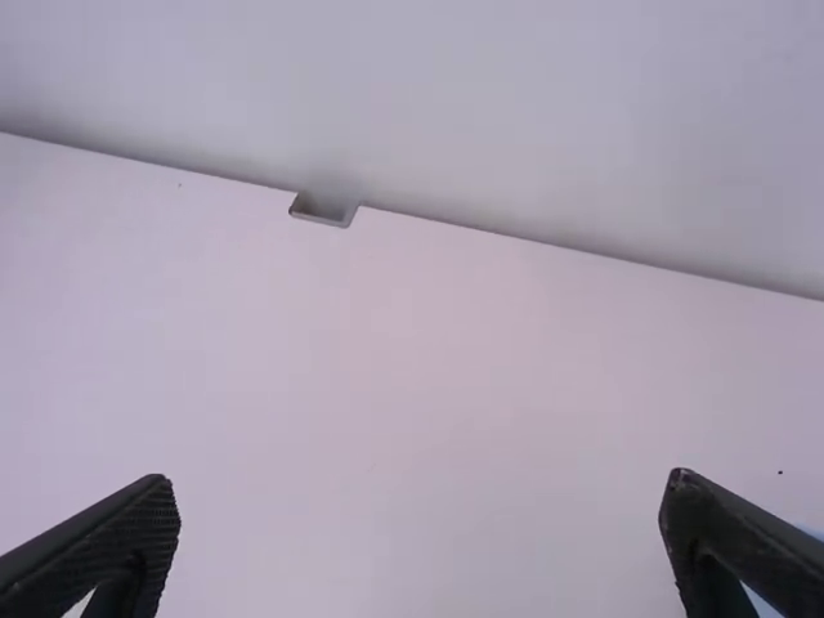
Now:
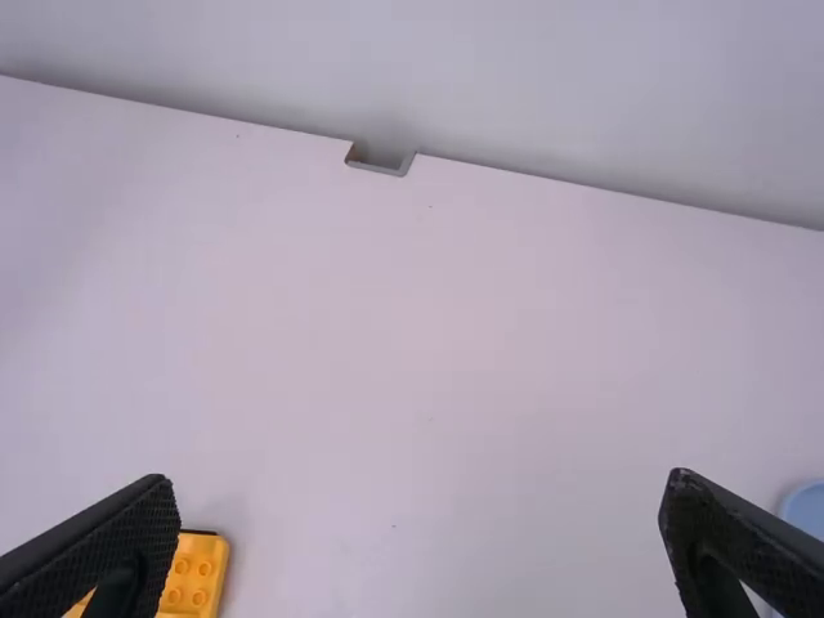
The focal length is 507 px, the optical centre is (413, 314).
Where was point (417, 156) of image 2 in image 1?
[361, 208]
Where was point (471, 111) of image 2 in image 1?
[414, 167]
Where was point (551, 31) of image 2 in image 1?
[487, 97]
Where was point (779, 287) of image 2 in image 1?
[704, 338]
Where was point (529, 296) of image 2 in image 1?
[471, 349]
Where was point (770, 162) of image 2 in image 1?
[690, 222]
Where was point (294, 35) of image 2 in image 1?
[238, 89]
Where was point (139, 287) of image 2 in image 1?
[67, 341]
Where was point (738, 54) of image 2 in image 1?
[655, 126]
